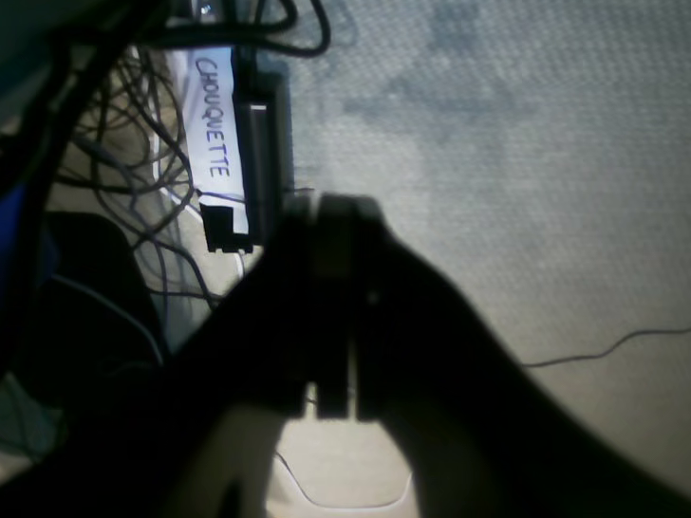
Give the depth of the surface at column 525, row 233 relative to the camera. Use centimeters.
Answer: It's about 42.1 centimeters away.
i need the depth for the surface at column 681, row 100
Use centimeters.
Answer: Depth: 35.7 centimeters.
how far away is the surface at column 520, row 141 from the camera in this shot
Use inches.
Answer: I'd estimate 14.8 inches.
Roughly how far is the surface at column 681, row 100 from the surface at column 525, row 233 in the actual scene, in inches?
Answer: That's roughly 5.4 inches.
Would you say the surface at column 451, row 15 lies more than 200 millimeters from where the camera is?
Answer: Yes
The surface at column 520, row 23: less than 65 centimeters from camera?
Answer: Yes
